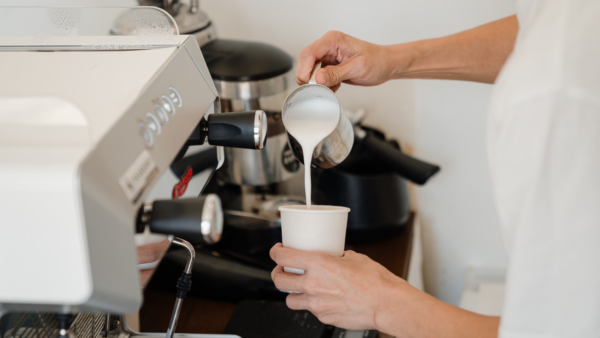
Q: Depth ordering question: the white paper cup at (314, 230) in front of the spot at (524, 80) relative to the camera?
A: nope
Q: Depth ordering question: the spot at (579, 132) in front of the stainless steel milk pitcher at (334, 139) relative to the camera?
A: yep
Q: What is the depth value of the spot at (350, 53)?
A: 120.2 cm
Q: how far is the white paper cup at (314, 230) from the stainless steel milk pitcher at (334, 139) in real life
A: 16.5 cm
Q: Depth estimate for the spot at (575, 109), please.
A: 80.1 cm
